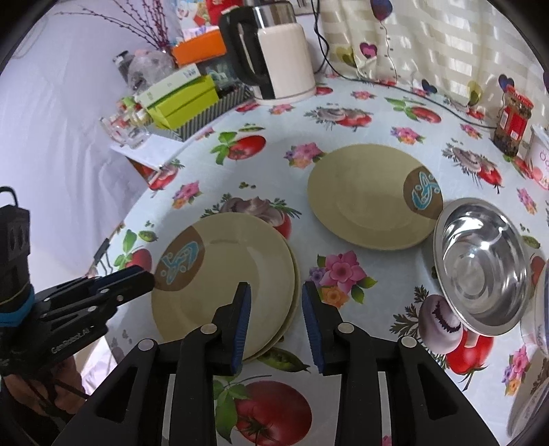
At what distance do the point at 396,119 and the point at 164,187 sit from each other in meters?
0.421

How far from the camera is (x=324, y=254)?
0.191 m

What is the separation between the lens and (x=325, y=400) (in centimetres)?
12.3

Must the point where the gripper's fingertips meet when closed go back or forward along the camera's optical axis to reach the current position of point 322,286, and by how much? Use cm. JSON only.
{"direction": "forward", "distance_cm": 4.7}

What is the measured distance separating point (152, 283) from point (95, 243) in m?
1.120

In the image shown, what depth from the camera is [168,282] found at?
195 millimetres

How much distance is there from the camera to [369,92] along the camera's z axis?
35.6 centimetres

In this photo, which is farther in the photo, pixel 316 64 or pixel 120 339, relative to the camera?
pixel 316 64

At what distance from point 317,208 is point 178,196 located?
21.6 centimetres

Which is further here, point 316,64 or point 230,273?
point 316,64

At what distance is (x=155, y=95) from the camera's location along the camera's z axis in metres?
0.340

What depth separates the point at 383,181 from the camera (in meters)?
0.210

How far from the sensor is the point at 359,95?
1.157ft

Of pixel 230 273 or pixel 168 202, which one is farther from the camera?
pixel 168 202

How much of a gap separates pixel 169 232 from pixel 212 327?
0.737ft

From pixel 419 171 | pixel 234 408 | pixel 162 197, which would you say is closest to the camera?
pixel 234 408

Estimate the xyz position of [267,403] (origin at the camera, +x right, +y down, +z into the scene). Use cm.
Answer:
(-0.5, 13.9, 13.2)

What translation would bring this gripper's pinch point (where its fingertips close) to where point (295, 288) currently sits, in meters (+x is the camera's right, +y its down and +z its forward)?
(0.017, 0.009, 0.041)

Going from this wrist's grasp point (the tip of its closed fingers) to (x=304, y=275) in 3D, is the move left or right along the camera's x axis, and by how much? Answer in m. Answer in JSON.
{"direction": "right", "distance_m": 0.026}

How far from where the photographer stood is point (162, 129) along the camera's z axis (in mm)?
436

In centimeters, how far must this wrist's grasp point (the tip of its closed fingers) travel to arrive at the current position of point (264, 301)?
5.1

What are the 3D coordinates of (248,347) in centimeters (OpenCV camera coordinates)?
(-2.0, 9.0, 14.9)

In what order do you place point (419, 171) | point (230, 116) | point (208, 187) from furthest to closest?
point (230, 116)
point (208, 187)
point (419, 171)

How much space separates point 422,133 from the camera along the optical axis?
249mm

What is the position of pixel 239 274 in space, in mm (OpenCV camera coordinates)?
(-32, 38, 192)

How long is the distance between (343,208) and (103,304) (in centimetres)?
22.4

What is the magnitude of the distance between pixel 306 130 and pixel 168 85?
0.330m
